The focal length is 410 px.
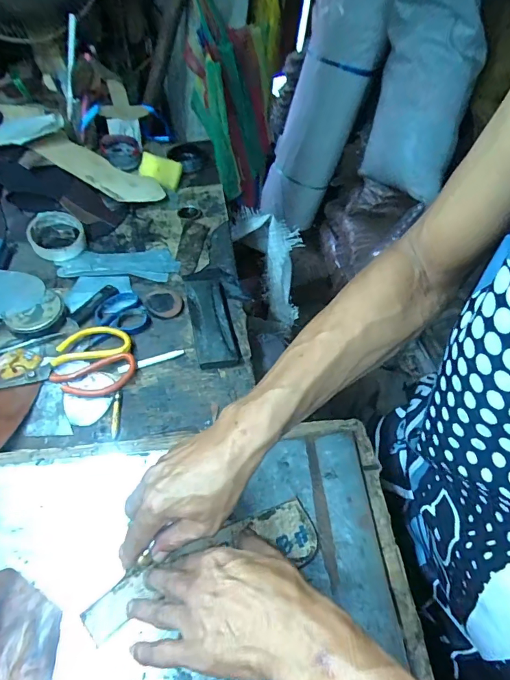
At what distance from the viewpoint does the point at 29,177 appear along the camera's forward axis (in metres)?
0.702

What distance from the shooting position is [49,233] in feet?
2.256

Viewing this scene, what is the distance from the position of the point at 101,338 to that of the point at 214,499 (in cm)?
31.4

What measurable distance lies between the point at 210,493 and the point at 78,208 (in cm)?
62.1

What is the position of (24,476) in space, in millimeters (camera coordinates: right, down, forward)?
(-236, 139, 415)

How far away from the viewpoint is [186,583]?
306mm

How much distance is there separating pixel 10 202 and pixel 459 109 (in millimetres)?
1561

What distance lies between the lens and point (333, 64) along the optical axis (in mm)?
1584

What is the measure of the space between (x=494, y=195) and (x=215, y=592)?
0.330 meters

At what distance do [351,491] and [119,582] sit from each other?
0.764ft

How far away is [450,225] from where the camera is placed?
305mm

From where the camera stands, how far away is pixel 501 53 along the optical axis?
1.444 metres

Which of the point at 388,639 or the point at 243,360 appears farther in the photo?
the point at 243,360

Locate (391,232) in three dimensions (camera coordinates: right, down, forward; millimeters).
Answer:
(538, -424, 1624)

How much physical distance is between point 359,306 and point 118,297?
0.376m

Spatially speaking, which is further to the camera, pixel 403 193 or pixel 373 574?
pixel 403 193

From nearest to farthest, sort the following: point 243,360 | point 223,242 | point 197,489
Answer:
point 197,489 → point 243,360 → point 223,242

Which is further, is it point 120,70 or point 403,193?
point 403,193

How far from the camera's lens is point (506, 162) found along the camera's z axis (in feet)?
0.836

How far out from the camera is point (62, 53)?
0.873 m

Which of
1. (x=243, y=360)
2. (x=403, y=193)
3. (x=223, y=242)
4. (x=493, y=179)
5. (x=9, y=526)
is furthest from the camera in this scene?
(x=403, y=193)

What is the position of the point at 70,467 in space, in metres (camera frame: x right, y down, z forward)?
(-0.193, 0.133, 0.423)

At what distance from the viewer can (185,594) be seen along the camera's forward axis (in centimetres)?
29.6
